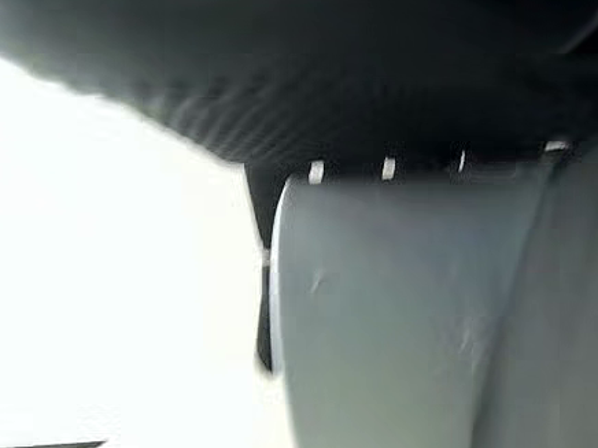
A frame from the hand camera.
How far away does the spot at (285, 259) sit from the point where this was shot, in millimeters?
97 millimeters
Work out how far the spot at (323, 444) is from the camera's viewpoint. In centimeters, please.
9 centimeters
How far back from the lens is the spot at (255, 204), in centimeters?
12 centimeters
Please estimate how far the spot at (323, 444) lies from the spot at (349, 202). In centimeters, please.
6 centimeters
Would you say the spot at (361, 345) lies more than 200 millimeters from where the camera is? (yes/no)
no
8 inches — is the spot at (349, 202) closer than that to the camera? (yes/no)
yes
